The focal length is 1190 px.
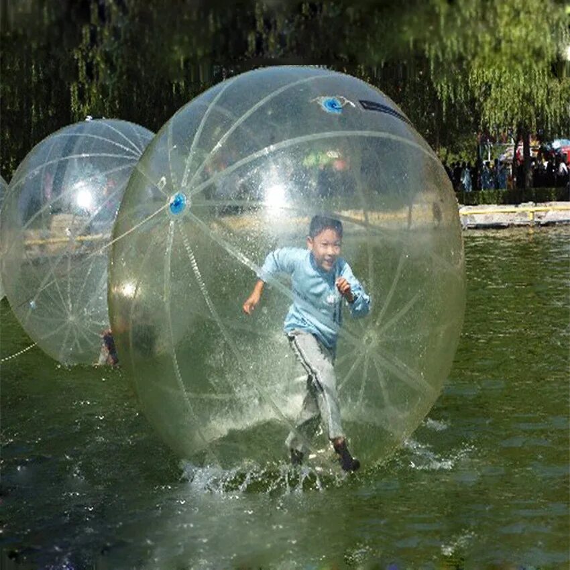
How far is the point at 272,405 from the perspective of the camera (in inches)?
241

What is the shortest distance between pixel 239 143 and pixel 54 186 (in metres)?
4.50

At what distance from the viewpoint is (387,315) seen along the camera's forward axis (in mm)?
6168

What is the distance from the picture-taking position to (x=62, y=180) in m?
10.4

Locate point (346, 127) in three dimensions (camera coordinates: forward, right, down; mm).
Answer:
(6316, 326, -839)

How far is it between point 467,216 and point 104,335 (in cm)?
1695

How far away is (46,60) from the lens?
935 inches

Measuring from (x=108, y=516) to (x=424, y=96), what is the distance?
25.6m

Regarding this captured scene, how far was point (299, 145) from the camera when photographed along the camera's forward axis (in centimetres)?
624

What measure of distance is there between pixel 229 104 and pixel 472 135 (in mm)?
32568

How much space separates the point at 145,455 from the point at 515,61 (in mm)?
23593

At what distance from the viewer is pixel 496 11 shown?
2741 cm

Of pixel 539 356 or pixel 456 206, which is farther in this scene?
pixel 539 356

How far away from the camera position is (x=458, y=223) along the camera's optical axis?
6773mm

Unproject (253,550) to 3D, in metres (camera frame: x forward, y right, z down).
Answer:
(5.71, -0.15, 1.27)

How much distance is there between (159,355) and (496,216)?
20694 millimetres

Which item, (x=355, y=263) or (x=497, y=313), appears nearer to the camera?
(x=355, y=263)

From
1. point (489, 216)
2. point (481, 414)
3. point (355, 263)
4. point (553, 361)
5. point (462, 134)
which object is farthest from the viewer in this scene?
point (462, 134)

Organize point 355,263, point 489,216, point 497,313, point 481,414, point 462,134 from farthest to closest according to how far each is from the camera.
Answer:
point 462,134
point 489,216
point 497,313
point 481,414
point 355,263

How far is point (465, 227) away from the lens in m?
26.2

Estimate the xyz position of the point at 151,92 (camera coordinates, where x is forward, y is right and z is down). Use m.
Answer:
(24.45, -2.74, -3.97)

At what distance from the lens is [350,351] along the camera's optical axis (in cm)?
616

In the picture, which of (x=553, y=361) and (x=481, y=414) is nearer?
(x=481, y=414)
